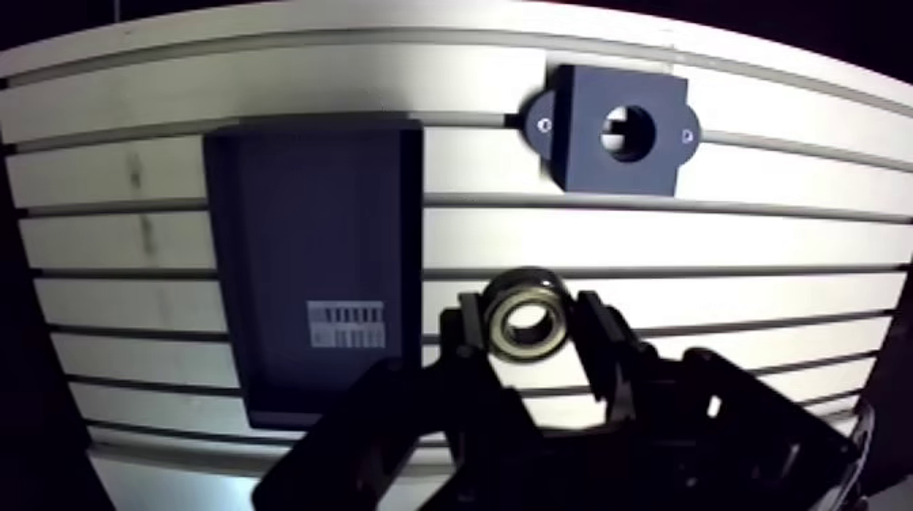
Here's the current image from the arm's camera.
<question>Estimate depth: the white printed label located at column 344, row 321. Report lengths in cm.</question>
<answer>Approximately 34.2cm.</answer>
